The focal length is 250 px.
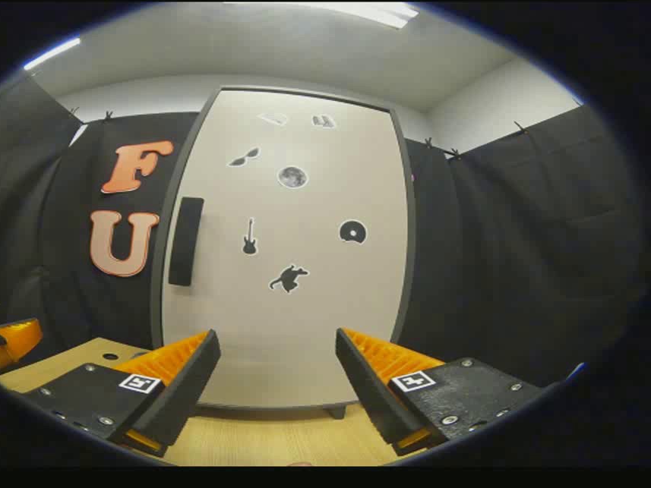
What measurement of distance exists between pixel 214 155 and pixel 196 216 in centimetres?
11.9

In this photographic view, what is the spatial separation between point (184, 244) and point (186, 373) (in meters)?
0.255

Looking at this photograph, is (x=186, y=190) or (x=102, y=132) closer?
(x=186, y=190)

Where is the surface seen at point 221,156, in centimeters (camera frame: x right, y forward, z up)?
(-15.6, 32.8, 15.6)

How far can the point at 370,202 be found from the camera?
0.396m

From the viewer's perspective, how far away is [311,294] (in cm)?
35.3

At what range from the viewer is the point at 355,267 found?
1.237 feet

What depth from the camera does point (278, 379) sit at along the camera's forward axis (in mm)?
332

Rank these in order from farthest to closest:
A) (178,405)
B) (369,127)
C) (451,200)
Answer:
(451,200) → (369,127) → (178,405)

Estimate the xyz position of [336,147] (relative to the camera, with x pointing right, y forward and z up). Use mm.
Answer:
(25, 393, 189)

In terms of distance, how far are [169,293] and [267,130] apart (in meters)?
0.335

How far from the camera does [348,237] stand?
1.236 ft

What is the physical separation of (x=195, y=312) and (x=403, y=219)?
375 mm

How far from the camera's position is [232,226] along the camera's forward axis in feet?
1.063

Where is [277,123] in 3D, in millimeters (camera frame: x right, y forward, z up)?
(-73, 367, 239)

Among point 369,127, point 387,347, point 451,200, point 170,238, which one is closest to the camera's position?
point 387,347

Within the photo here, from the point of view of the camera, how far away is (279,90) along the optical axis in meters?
0.382

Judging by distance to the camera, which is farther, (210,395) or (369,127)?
(369,127)

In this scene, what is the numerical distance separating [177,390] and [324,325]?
0.308 m

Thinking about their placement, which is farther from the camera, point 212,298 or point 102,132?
point 102,132

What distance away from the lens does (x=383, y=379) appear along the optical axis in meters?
0.087

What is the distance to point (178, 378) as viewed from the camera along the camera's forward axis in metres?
0.071

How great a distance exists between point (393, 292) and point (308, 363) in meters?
0.189
